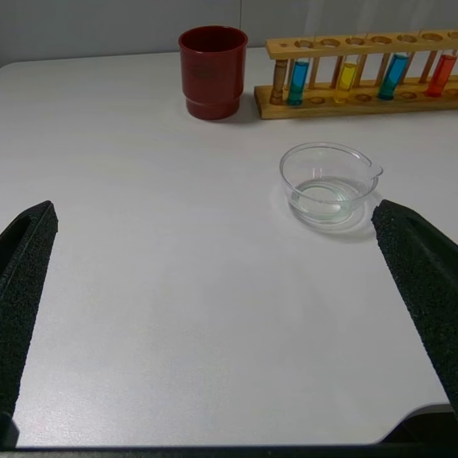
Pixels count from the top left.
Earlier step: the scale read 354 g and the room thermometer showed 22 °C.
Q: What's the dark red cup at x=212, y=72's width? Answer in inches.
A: 2.9 inches.
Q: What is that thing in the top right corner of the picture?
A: It's a wooden rack holding test tubes with colourful contents.
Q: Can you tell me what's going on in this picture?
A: A gripper's two dark fingers frame a white table holding a dark red cup, a clear bowl and a wooden rack of tubes with colourful contents.
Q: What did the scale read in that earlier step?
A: The scale read 354 g.
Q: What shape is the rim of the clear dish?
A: Round, with a small spout.
